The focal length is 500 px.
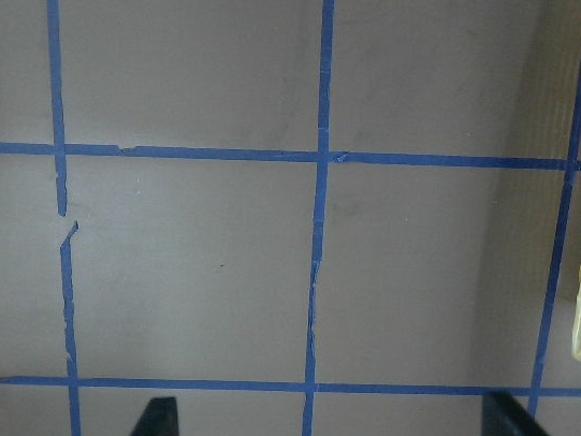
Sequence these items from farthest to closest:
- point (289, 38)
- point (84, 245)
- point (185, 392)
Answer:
point (185, 392), point (84, 245), point (289, 38)

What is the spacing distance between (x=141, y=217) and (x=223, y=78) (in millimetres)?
151

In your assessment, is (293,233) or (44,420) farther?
(44,420)

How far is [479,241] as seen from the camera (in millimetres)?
485

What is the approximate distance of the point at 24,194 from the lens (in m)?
0.468

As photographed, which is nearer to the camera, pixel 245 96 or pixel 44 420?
pixel 245 96

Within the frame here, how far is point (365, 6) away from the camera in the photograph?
443 millimetres

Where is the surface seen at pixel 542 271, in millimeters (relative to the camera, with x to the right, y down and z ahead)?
(249, 53, 492)

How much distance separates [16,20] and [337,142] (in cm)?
30.4

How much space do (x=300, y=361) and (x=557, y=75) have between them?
36.5 cm

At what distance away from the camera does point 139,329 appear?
0.496 m

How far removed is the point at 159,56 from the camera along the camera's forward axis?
447 millimetres

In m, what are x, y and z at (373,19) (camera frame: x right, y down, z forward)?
(0.073, -0.175, 0.445)

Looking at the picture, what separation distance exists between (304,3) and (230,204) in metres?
0.191

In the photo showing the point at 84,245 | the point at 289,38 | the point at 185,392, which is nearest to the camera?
the point at 289,38

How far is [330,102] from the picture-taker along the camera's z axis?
0.458m

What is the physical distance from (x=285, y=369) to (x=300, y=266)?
0.111 meters

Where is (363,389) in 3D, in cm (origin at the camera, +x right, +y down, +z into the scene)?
(7.5, 17.7, 51.3)

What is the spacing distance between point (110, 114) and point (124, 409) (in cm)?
29.9

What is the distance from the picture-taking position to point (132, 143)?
0.461 metres

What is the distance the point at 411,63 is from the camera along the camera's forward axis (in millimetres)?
453

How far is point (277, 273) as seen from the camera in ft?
1.600
